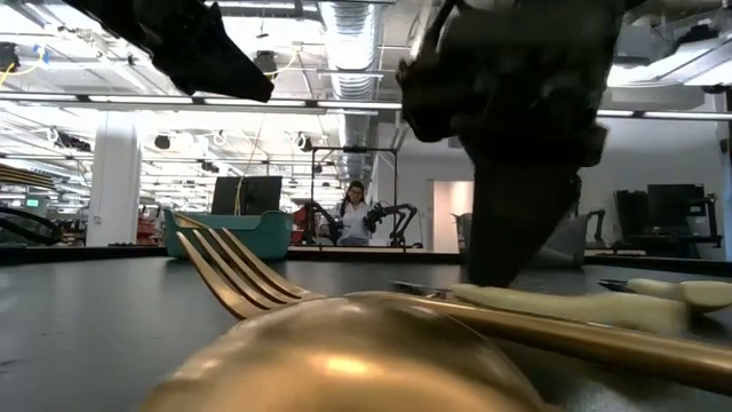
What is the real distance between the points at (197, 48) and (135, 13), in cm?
6.1
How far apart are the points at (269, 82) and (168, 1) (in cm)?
10.6
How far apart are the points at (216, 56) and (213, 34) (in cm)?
1.7
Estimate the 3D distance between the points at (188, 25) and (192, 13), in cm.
1.0
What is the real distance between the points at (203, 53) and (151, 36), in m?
0.058
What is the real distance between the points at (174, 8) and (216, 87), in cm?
11.6
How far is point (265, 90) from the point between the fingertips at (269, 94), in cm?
2.0
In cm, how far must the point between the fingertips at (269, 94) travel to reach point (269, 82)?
2.0
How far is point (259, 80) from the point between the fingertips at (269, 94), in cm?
2.5
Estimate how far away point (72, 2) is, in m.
0.300
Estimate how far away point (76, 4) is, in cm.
29.9
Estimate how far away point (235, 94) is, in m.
0.365
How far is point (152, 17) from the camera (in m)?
0.244
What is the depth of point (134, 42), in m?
0.317
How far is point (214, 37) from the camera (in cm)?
31.3
